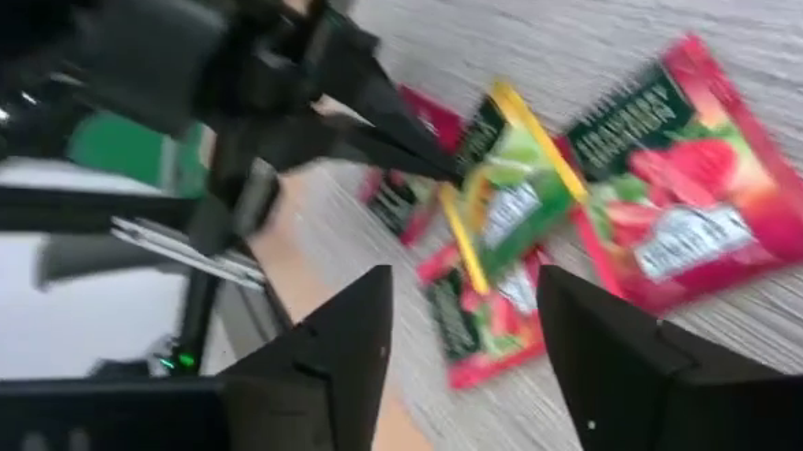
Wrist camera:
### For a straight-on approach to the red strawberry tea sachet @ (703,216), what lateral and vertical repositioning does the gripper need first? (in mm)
74 right, 5 up

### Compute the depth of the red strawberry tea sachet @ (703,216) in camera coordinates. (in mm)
136

